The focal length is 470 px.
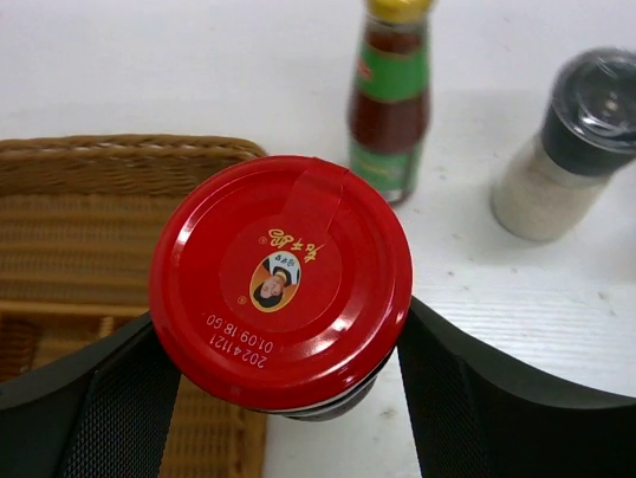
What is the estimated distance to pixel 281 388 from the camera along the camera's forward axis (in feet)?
0.329

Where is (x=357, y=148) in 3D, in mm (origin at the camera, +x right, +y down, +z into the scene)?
(25, -58, 299)

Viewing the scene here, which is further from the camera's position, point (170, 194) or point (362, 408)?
point (170, 194)

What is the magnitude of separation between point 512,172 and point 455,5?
0.206 m

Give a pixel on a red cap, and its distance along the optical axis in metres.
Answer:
[280, 270], 0.114 metres

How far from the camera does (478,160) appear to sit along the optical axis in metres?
0.375

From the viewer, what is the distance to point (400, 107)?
0.833 feet

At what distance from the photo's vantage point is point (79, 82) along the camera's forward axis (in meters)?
0.445

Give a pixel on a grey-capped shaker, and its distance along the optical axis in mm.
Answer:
[583, 135], 233 mm

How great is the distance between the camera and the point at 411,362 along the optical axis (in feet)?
0.423

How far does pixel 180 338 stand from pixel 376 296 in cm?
4.7

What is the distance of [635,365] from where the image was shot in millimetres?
310

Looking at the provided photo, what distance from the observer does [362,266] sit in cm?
11.5

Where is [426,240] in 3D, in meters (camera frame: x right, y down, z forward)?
(0.082, 0.001, 0.355)

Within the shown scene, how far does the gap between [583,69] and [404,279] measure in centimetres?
20.1

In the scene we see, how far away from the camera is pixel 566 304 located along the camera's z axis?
328 millimetres

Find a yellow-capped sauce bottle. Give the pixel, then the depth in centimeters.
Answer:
[394,75], 23.4 centimeters

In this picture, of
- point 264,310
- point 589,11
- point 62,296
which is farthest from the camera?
point 589,11

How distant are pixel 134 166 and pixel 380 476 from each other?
0.281m

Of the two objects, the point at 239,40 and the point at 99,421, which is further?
the point at 239,40
